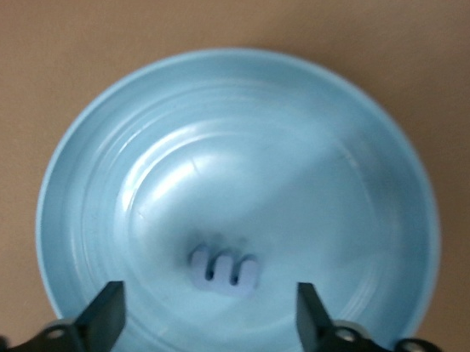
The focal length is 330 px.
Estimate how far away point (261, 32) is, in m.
0.17
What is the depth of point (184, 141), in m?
0.18
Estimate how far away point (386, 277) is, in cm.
17.4
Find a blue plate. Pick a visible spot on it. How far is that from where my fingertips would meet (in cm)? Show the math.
Where the fingertips would meet: pixel (210, 304), depth ≈ 16.4 cm
Blue plate: pixel (248, 158), depth ≈ 17.6 cm
Ahead = object depth - fingertip depth = 17.6 - 16.4 = 1.2 cm
Right of the fingertips ≈ 2.0 cm
Down from the fingertips ≈ -7.3 cm
Straight-line distance = sqrt(ahead^2 + right^2 + down^2) = sqrt(1.2^2 + 2.0^2 + (-7.3)^2) = 7.7 cm
